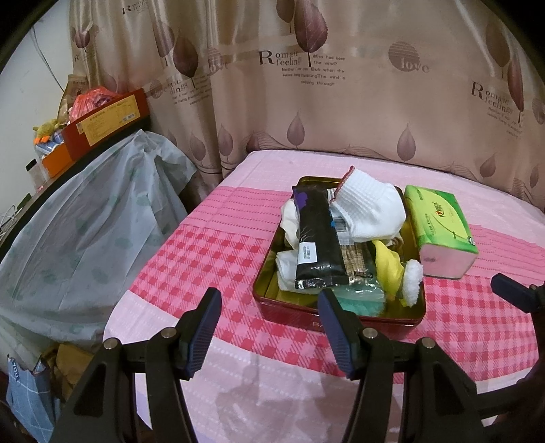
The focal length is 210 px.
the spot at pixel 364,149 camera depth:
451 millimeters
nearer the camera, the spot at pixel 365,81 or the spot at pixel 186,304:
the spot at pixel 186,304
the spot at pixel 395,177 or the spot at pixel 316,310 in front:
the spot at pixel 316,310
